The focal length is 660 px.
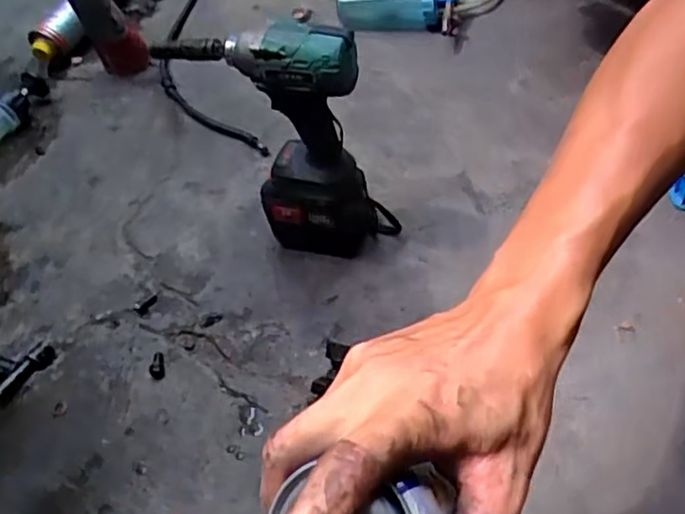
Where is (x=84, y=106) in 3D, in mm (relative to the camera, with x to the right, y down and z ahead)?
(-405, -238, 1066)

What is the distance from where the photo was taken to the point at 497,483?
263mm

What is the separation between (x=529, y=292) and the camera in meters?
0.305

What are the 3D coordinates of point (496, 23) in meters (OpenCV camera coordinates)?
(0.243, -0.369, 1.019)

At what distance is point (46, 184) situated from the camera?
3.182 feet

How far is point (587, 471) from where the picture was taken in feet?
1.957

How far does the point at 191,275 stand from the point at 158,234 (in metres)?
0.086

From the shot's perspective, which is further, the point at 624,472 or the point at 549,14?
the point at 549,14

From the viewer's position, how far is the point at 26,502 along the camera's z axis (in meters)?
0.665

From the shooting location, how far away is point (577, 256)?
12.18 inches

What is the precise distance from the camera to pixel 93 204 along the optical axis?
3.043 feet

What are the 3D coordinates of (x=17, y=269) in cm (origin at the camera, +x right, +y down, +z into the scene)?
(-41.5, 1.6, 87.8)

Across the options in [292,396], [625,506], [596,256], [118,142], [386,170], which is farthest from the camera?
[118,142]

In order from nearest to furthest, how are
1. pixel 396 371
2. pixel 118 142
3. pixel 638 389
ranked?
1. pixel 396 371
2. pixel 638 389
3. pixel 118 142

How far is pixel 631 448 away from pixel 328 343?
31.3 centimetres

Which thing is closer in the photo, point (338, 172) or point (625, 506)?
point (625, 506)

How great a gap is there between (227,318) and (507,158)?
407 millimetres

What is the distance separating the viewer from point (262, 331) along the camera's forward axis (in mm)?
759

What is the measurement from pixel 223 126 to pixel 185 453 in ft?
1.615

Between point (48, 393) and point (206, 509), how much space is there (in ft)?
0.764

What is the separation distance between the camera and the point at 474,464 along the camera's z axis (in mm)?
268

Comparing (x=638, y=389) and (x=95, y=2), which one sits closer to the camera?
(x=638, y=389)

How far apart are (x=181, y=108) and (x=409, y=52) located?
359 mm
